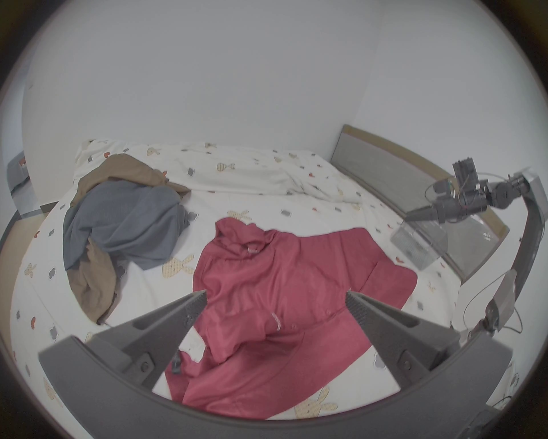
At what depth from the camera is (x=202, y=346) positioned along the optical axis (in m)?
0.185

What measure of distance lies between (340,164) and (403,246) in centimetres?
99.8

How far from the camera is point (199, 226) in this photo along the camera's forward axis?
40.8 centimetres

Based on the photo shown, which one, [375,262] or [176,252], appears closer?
[176,252]

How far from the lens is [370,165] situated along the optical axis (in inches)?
39.46

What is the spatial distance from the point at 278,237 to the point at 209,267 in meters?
0.191

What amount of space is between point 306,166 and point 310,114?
1.540 ft

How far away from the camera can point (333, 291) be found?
325 millimetres

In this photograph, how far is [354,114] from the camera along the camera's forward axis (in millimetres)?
1124

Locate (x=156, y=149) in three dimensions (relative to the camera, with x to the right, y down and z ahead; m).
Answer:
(-0.613, -0.371, 0.604)

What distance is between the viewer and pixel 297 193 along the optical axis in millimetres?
699

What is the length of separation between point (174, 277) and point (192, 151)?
64.2cm

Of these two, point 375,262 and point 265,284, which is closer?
point 265,284

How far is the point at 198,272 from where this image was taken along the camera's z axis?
28.6 cm

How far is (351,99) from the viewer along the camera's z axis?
3.293 feet

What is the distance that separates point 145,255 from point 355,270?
0.551m

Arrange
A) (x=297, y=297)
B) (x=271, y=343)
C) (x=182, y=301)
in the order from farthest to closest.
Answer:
(x=297, y=297) > (x=271, y=343) > (x=182, y=301)

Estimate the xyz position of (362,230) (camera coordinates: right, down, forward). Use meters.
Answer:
(0.361, 0.043, 0.546)

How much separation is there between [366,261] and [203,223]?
53.4cm

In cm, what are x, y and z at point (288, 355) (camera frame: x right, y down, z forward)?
(2.4, 22.7, 19.4)

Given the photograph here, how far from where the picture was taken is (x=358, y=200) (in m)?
0.747

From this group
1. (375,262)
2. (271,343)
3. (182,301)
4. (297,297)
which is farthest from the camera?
(375,262)

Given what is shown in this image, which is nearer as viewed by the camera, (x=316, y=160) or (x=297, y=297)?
(x=297, y=297)
